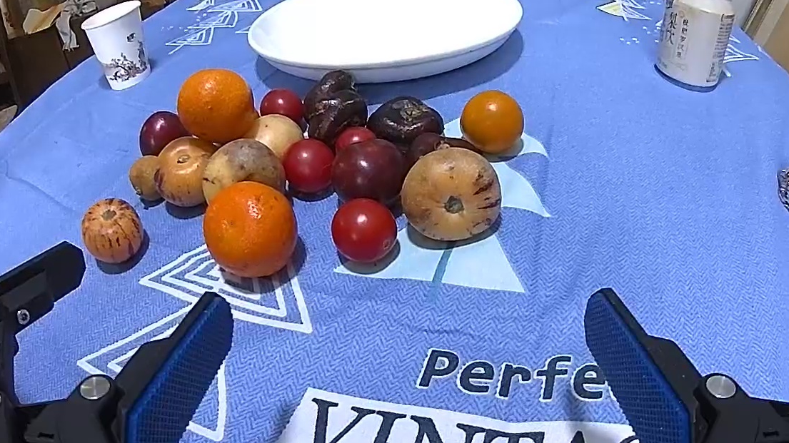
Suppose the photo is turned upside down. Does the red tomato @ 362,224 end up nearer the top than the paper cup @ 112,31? Yes
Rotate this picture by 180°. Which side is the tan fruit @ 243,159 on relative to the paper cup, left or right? Left
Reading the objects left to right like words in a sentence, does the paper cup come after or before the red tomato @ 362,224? Before
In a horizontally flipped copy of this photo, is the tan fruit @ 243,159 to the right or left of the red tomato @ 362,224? Right
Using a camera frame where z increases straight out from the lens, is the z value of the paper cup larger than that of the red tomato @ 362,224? Yes
